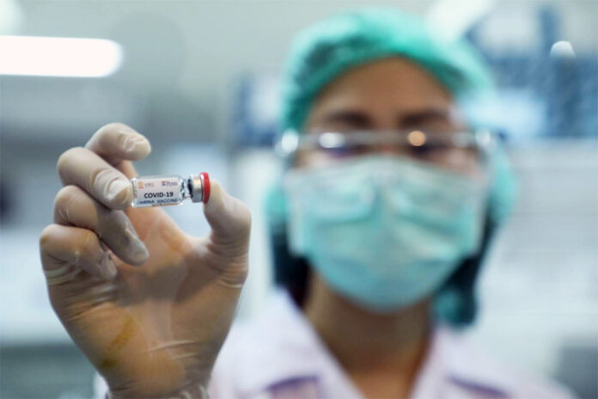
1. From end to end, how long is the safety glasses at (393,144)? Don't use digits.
One hundred fifty-one millimetres.
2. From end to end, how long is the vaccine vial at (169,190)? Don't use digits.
Thirty-four millimetres.
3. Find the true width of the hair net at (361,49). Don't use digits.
One hundred seventy-seven millimetres.
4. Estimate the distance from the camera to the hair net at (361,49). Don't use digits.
Six hundred twenty-four millimetres.
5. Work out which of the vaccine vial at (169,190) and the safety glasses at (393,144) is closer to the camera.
The vaccine vial.
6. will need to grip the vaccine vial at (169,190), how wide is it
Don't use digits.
Twelve millimetres.
